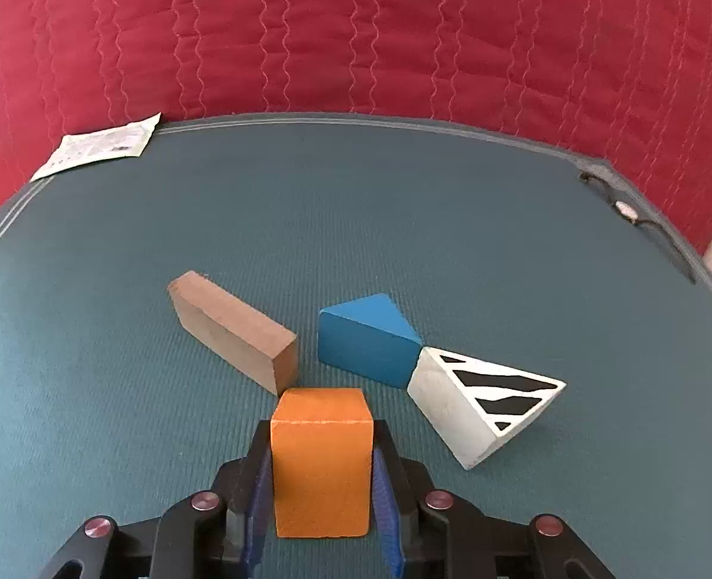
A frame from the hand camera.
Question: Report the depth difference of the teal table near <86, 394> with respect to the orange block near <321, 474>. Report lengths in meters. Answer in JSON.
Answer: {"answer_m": 0.025}

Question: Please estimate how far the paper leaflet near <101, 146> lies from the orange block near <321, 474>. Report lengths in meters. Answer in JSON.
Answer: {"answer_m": 0.405}

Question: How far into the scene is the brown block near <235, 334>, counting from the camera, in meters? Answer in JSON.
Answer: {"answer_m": 0.123}

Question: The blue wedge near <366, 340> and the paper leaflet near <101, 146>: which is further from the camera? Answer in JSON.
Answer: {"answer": "paper leaflet"}

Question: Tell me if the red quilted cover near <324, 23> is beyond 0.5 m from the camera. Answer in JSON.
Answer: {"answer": false}

